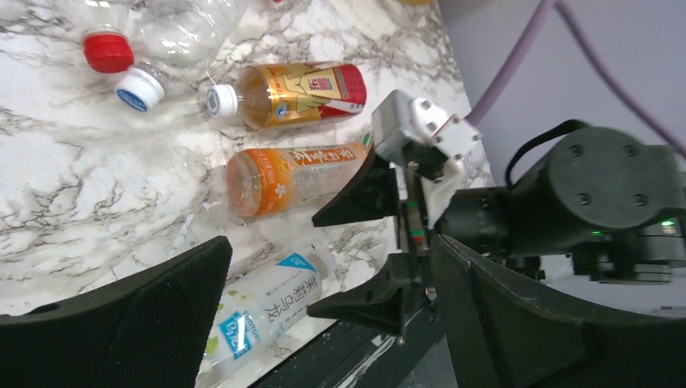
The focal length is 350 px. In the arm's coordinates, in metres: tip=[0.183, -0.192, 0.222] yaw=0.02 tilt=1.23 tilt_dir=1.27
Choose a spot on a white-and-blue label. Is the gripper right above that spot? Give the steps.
White-and-blue label: at (260, 310)
Going straight down, the gripper lands at: (174, 263)
Offset right in the picture ≈ 0.053 m
Offset up in the picture ≈ -0.040 m
Picture right, in the arm's axes = (cos(yaw), sin(yaw)) = (cos(0.02), sin(0.02)) = (1.000, 0.020)
Picture up, in the arm's axes = (-sin(yaw), cos(yaw)) = (-0.020, 1.000)
Move = offset right × picture right + offset up × picture up = 0.053 × (1.000, 0.020) + (-0.040) × (-0.020, 1.000) = (0.054, -0.039) m
Goal = tip + move = (0.183, -0.192) + (0.054, -0.039) = (0.237, -0.231) m
Length of the move = √(0.054² + (-0.039)²) = 0.067 m
Lined up (within 0.02 m)? 0.067 ≥ 0.02, so no
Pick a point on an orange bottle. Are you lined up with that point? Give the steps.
Orange bottle: at (292, 173)
Going straight down, the gripper lands at: (174, 263)
Offset right in the picture ≈ 0.080 m
Offset up in the picture ≈ 0.083 m
Picture right, in the arm's axes = (cos(yaw), sin(yaw)) = (cos(0.02), sin(0.02)) = (1.000, 0.020)
Picture up, in the arm's axes = (-sin(yaw), cos(yaw)) = (-0.020, 1.000)
Move = offset right × picture right + offset up × picture up = 0.080 × (1.000, 0.020) + 0.083 × (-0.020, 1.000) = (0.078, 0.085) m
Goal = tip + move = (0.183, -0.192) + (0.078, 0.085) = (0.261, -0.107) m
Length of the move = √(0.078² + 0.085²) = 0.115 m
Lined up (within 0.02 m)? 0.115 ≥ 0.02, so no
